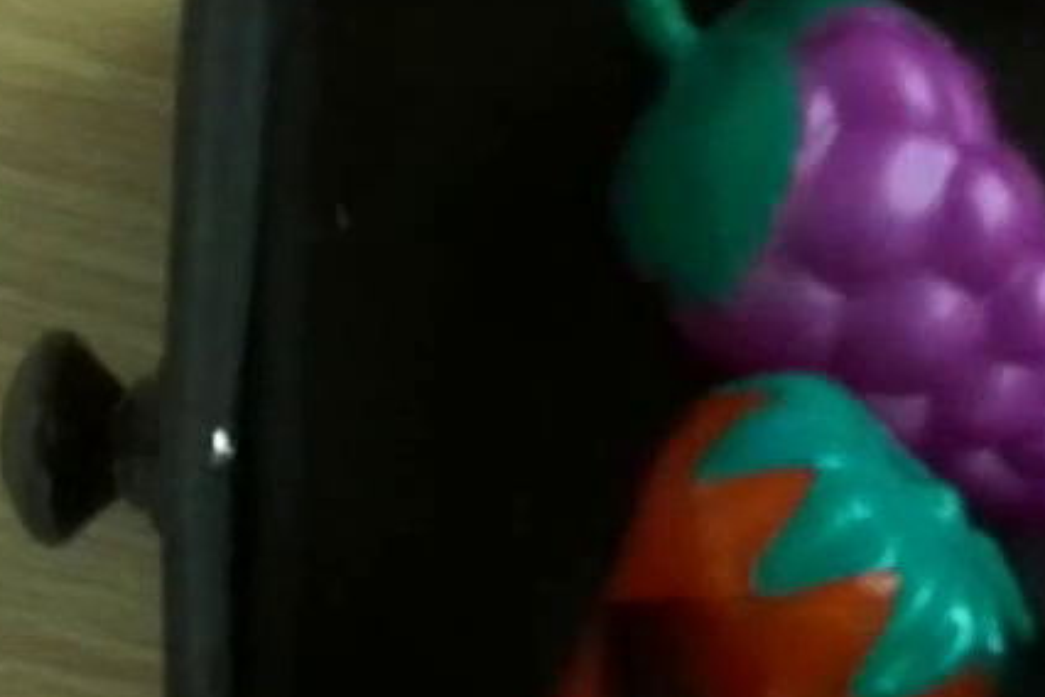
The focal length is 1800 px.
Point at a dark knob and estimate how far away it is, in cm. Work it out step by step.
Location: (65, 435)
Endpoints: (73, 335), (73, 536)
Span in pixels = 536 - 335 = 201 px
True span ≈ 2.2 cm
Depth = focal length × true span / span in pixels = 1800 × 2.2 / 201 = 19.7 cm
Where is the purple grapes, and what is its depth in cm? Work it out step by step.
Location: (921, 224)
Endpoints: (719, 15), (1008, 523)
Span in pixels = √((1008 - 719)² + (523 - 15)²) = 584 px
True span ≈ 6.5 cm
Depth = focal length × true span / span in pixels = 1800 × 6.5 / 584 = 20.0 cm
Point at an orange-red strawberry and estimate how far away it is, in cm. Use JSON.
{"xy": [813, 622], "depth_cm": 16.4}
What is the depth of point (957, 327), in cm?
18.8
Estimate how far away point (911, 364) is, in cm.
18.9
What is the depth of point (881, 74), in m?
0.18
